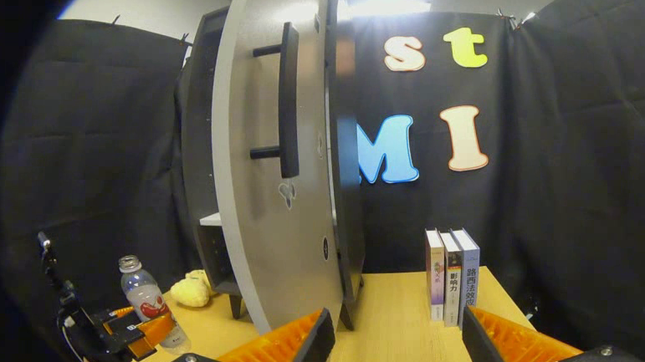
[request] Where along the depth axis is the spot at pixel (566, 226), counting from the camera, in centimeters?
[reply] about 57.5 centimeters
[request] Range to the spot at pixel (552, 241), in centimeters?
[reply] about 62.8 centimeters
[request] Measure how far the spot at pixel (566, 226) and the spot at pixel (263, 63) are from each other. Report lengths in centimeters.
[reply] about 94.5 centimeters
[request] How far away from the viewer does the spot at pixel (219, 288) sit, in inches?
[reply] about 26.6 inches
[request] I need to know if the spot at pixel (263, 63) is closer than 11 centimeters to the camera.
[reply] no
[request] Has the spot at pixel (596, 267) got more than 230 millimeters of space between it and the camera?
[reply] yes
